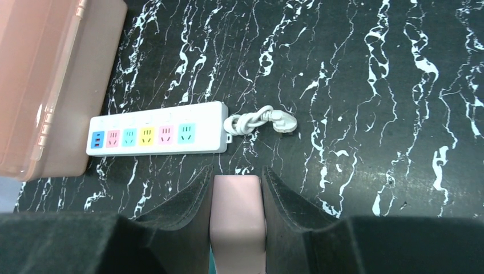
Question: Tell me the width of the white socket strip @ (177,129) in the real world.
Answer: Approx. 8.0 cm.

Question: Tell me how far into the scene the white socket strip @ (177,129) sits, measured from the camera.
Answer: Approx. 41.0 cm.

